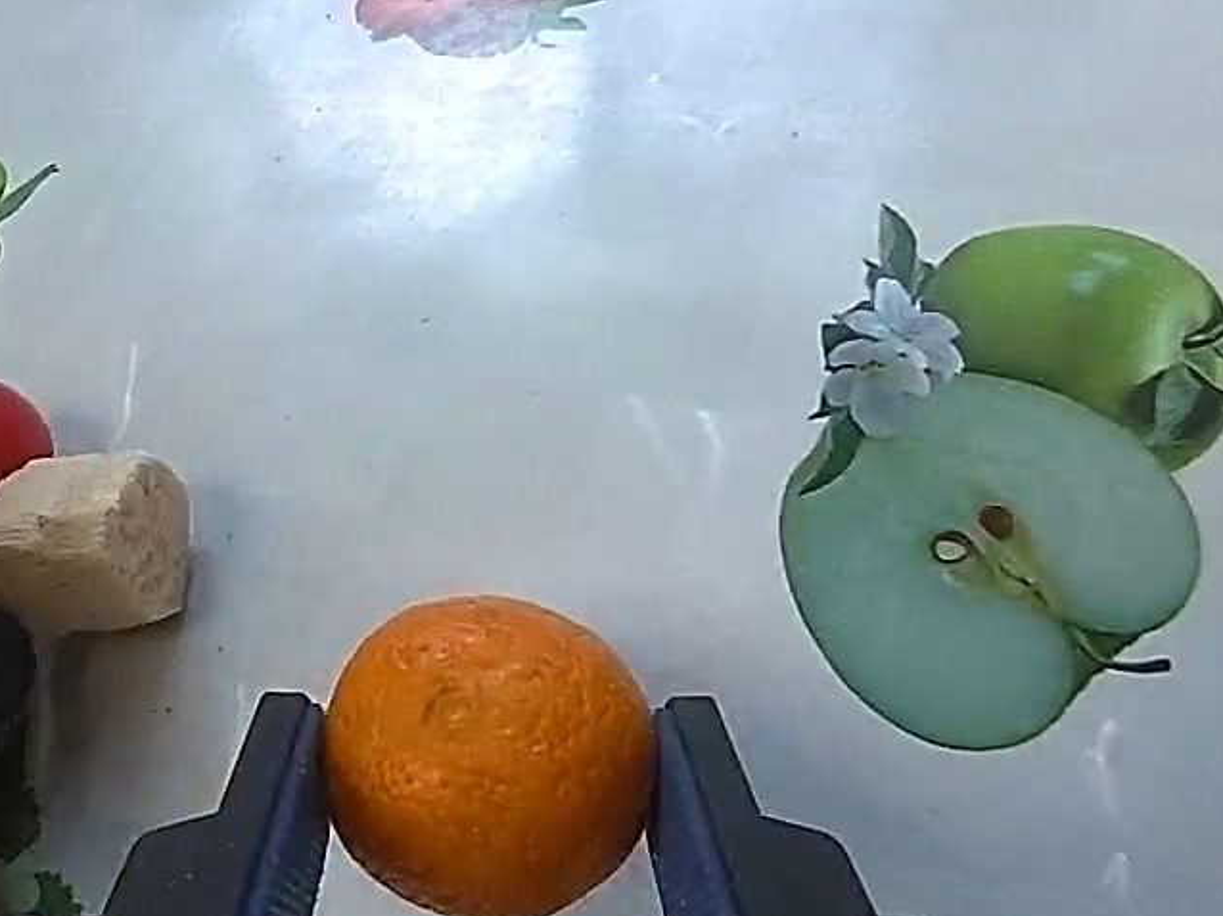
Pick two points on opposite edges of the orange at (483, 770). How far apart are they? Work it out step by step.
Real span ~ 3.3 cm
Edges: (437, 911), (539, 605)
Span in the image = sqrt((539 - 437)**2 + (911 - 605)**2) = 323 px
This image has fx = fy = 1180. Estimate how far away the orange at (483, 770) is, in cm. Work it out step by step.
Depth = focal length * real span / span in the image = 1180 * 3.3 / 323 = 12.1 cm
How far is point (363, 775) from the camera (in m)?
0.112
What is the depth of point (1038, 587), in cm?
14.8
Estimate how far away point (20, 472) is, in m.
0.185
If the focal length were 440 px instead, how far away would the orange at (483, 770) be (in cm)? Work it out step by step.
Depth = focal length * real span / span in the image = 440 * 3.3 / 323 = 4.5 cm
